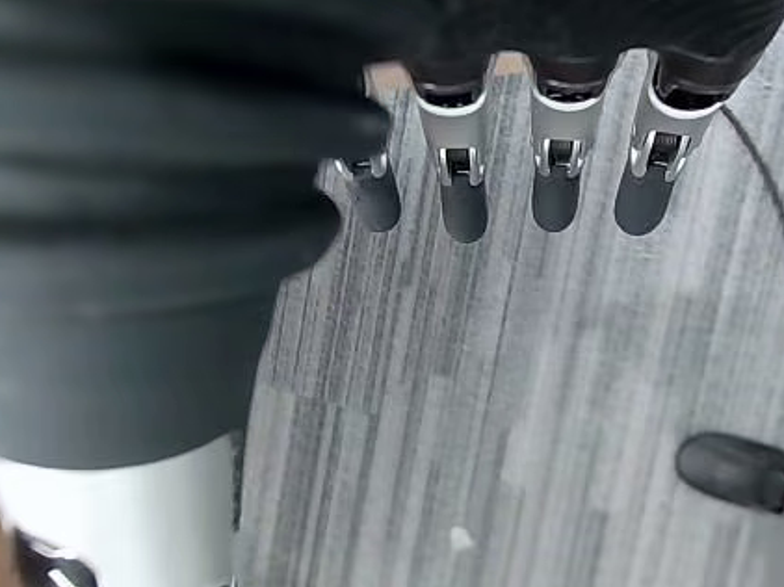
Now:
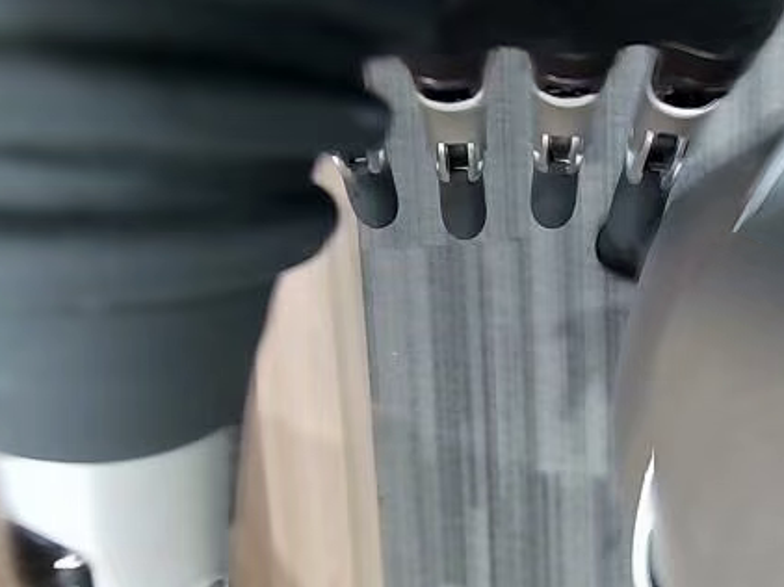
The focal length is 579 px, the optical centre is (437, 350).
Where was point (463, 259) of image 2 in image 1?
[324, 413]
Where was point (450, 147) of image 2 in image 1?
on the gripper
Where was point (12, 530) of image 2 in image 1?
on the gripper
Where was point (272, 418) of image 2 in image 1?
hidden
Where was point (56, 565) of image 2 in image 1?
on the gripper
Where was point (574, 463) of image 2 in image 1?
out of view
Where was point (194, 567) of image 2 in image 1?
on the gripper
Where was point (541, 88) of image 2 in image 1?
on the gripper
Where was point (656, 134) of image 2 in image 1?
on the gripper
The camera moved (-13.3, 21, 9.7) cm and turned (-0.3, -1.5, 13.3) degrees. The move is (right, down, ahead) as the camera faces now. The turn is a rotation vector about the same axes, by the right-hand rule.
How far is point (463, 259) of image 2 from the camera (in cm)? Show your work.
Match in image 1: (324, 413)
Lens distortion: small
With the camera's turn undone = (324, 413) rotated by (0.3, 1.5, -13.3) degrees = (357, 432)
Disparity in y = 432 - 259 = 173 px
Pixels from centre = 432 - 350 = 82 px
Depth = (focal length × move down - pixels from centre × move ahead) / disparity = (579 × 21 - 82 × 9.7) / 173 = (12159 - 795.4) / 173 = 11363.6 / 173 = 65.7 cm
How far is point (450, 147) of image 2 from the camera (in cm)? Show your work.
Match in image 1: it moves with the camera, so can't triangulate
Depth by eye ≈ 16.0 cm
